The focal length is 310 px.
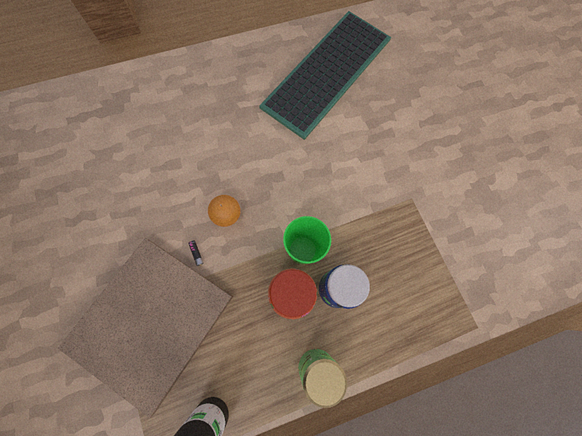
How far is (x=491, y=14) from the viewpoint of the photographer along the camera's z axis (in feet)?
2.69

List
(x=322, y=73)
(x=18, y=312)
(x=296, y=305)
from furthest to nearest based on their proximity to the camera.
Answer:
1. (x=322, y=73)
2. (x=18, y=312)
3. (x=296, y=305)

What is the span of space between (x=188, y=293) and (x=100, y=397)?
0.23 m

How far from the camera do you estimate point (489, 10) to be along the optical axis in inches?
32.45

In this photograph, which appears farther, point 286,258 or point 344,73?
point 344,73

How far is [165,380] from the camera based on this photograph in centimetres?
54.1

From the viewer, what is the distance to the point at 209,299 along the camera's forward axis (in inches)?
22.81

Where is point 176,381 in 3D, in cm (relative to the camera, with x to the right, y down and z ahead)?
(-20.5, 29.3, 56.0)

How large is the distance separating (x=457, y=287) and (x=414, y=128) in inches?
14.30

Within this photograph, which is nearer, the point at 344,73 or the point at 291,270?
the point at 291,270

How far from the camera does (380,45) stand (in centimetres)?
76.3

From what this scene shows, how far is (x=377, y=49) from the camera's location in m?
0.76

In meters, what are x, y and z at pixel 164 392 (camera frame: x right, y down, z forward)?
(-0.217, 0.300, 0.536)

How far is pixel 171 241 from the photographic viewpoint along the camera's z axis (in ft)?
2.07

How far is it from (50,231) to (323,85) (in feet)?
2.16

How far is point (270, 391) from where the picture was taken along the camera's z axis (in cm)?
56.4

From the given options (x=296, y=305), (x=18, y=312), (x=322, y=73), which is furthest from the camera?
(x=322, y=73)

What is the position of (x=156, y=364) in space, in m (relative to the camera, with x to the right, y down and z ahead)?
(-0.235, 0.257, 0.547)

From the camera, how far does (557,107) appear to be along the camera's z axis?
751 mm

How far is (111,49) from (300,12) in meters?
1.02

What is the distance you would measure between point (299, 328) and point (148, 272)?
0.30 m

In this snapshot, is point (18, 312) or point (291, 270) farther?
point (18, 312)

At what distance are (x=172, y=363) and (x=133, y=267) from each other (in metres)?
0.19
